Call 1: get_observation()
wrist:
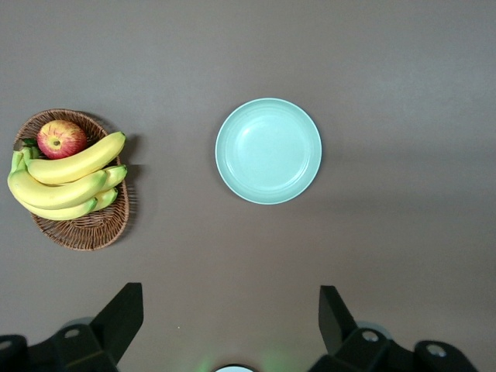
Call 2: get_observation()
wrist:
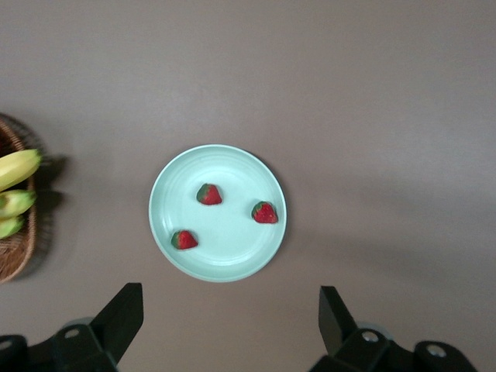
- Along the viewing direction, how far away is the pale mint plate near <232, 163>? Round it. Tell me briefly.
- 0.43 m.
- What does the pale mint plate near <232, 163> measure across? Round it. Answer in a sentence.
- My estimate is 0.20 m.
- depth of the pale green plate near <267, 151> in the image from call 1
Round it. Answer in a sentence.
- I'd say 0.58 m.
